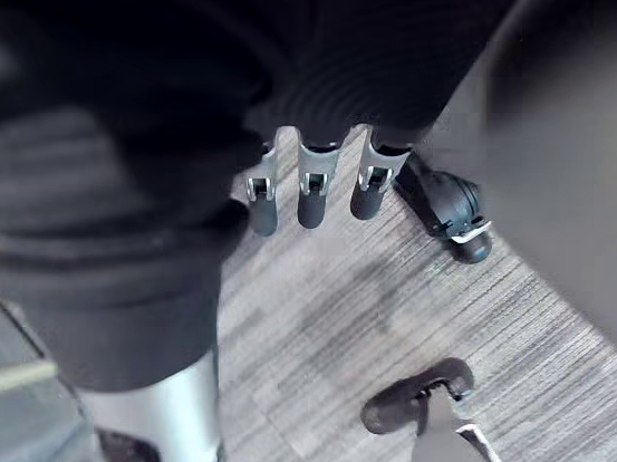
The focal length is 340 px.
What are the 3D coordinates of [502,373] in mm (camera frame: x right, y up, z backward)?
(306, -225, -524)

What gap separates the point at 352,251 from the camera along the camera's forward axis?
56.2 centimetres

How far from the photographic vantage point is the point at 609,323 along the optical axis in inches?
5.03

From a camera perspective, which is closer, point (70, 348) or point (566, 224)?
point (70, 348)

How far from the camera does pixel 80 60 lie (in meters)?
0.036

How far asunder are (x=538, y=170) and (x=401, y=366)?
1.601 ft

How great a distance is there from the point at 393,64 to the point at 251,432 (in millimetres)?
642

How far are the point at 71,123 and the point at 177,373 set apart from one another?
48 mm

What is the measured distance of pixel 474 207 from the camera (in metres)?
0.479

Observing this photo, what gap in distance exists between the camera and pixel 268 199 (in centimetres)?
15.5

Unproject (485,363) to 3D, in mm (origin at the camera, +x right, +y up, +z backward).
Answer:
(281, -210, -527)

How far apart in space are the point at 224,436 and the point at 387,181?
596 mm

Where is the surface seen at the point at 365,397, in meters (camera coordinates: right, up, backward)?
(0.095, -0.278, -0.545)

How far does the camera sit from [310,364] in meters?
0.559

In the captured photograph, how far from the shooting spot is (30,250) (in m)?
0.046

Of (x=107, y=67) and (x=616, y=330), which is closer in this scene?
(x=107, y=67)

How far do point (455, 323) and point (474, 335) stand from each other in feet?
0.112

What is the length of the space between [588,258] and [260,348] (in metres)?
0.523

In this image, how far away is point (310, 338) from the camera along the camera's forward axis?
0.562m

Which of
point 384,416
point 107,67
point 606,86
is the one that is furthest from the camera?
point 384,416

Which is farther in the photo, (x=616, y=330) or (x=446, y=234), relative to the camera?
(x=446, y=234)

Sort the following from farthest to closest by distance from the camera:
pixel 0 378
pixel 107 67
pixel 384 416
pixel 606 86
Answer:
pixel 384 416 → pixel 0 378 → pixel 606 86 → pixel 107 67

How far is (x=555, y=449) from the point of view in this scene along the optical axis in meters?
0.508
